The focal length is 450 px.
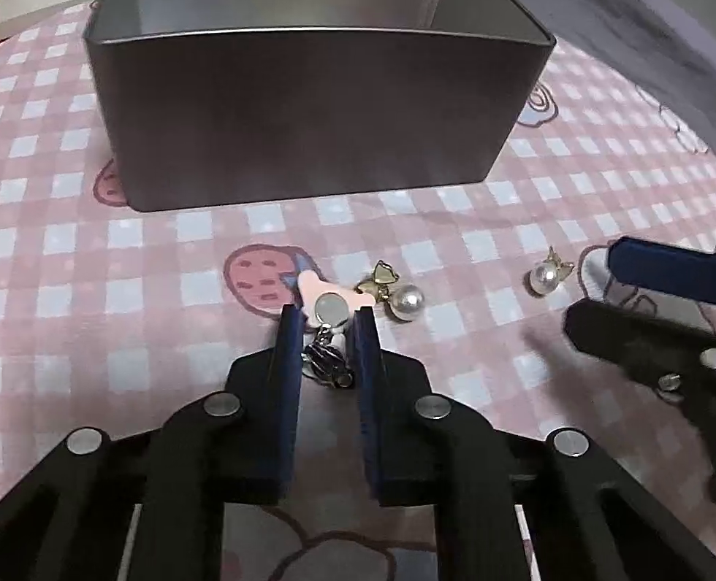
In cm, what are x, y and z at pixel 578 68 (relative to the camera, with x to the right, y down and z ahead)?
(15.2, -14.1, 25.2)

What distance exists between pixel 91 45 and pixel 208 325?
8.2cm

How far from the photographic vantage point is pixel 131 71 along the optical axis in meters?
0.090

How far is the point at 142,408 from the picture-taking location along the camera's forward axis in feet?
0.358

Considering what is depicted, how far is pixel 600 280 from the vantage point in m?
0.161

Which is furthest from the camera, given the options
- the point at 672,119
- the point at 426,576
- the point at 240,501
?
the point at 672,119

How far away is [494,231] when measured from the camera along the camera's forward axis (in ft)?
0.534

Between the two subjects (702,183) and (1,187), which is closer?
(1,187)

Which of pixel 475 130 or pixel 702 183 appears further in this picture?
pixel 702 183

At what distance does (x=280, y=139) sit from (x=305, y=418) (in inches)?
3.14

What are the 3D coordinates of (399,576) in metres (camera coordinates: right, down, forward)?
(0.012, 0.076, 0.102)

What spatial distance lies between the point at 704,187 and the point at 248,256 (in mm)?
268

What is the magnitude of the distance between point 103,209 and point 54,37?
13.1 cm

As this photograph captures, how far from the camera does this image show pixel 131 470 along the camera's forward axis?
69 millimetres

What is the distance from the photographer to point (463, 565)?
2.00 inches

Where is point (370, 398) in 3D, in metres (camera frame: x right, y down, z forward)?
(0.003, 0.022, 0.089)

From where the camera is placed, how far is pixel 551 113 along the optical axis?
0.693 ft

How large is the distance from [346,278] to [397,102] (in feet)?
0.183

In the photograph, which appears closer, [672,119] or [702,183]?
[702,183]

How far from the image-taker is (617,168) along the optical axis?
0.660 feet

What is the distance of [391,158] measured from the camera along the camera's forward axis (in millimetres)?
147

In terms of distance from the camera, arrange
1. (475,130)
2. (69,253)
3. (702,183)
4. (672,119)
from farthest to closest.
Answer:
1. (672,119)
2. (702,183)
3. (475,130)
4. (69,253)

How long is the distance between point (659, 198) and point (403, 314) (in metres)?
0.167
